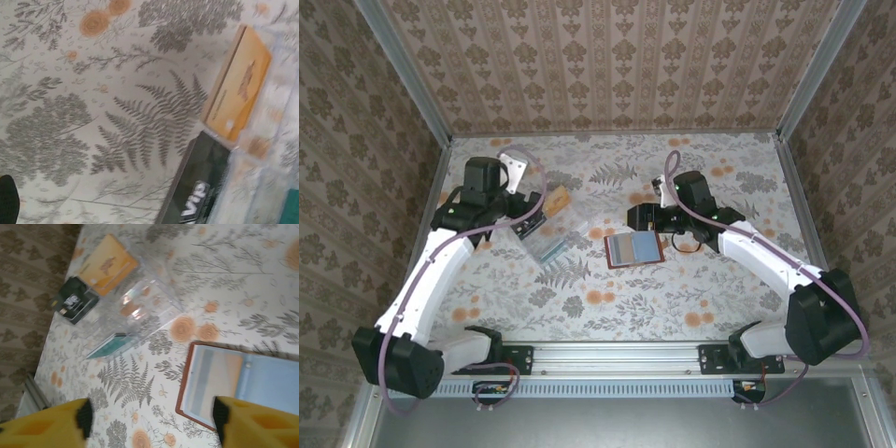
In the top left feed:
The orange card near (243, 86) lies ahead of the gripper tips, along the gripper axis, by 0.15m.
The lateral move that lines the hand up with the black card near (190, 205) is 0.02m to the right.
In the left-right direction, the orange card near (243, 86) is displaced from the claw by 0.06m to the right.
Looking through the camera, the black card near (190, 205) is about 0.21m away.
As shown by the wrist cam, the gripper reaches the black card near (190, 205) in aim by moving down.
